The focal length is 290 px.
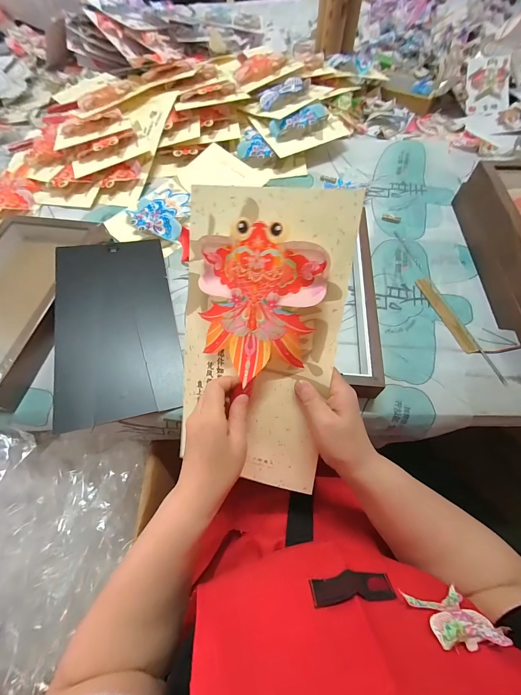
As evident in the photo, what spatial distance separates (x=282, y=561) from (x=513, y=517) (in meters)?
1.077

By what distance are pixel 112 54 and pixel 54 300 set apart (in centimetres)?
90.8

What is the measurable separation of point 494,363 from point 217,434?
0.412m

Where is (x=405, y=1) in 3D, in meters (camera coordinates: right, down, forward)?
(0.556, -1.325, 1.116)

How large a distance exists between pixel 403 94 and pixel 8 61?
1237 mm

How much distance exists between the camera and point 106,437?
0.504 meters

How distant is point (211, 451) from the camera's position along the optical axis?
0.269m

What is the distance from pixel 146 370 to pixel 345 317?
0.318m

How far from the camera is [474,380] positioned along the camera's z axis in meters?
0.409

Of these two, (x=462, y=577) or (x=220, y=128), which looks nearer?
(x=462, y=577)

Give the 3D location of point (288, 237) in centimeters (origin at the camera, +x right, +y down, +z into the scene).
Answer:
(2.7, -10.8, 28.7)

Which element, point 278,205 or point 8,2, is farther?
point 8,2

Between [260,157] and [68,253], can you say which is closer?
[68,253]

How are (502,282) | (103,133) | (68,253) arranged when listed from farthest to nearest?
(103,133) > (68,253) > (502,282)

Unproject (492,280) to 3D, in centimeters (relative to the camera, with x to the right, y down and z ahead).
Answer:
(37.2, -10.8, 46.7)

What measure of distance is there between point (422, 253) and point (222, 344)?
0.432m

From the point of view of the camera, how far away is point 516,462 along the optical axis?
2.823 ft

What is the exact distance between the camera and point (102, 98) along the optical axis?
29.45 inches

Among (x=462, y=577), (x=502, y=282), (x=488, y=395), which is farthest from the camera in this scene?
(x=502, y=282)

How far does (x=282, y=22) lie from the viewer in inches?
46.22

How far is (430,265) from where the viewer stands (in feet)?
1.703

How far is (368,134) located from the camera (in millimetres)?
743

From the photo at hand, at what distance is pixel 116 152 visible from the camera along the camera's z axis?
0.650 metres
